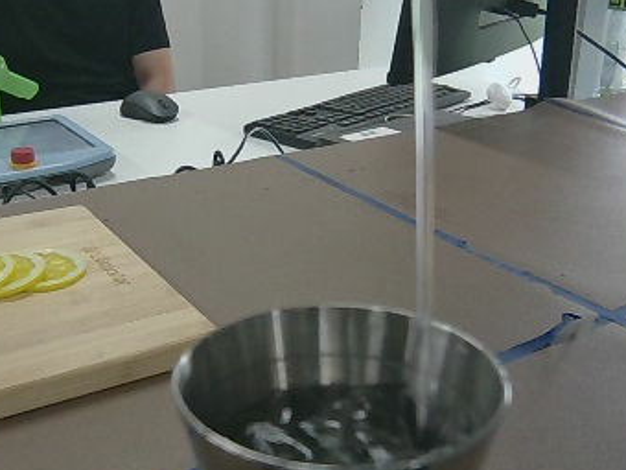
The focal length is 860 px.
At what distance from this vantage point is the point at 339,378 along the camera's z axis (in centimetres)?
15.0

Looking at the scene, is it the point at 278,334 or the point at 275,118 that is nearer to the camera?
the point at 278,334

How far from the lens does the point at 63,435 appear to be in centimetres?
41.9

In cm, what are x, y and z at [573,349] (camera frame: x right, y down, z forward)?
(15.4, 6.8, 51.8)

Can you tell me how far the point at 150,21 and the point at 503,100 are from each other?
0.754 meters

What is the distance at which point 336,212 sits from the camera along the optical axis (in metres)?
0.718

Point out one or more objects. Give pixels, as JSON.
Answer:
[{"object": "jigger", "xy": [343, 458]}, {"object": "thin stream", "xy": [424, 105]}]

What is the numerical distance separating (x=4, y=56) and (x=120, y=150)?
1.957 ft

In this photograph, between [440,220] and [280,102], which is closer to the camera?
[440,220]

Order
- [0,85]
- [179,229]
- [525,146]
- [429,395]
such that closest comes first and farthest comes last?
[429,395] < [179,229] < [525,146] < [0,85]

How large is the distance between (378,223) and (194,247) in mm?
155

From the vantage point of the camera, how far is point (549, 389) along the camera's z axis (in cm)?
47.6

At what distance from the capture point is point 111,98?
174.6cm

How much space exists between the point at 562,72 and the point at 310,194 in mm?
564

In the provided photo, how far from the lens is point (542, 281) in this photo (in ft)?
1.994

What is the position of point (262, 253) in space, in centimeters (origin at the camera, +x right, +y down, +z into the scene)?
(-3.8, 1.4, 63.6)

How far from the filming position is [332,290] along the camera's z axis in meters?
0.581

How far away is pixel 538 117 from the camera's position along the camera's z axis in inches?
40.48
